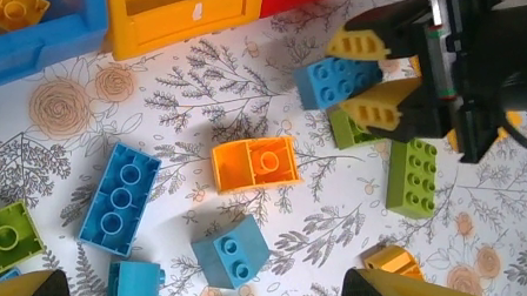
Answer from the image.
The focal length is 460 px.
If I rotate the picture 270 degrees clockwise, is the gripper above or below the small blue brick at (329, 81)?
below
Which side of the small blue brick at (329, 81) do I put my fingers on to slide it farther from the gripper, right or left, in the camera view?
left
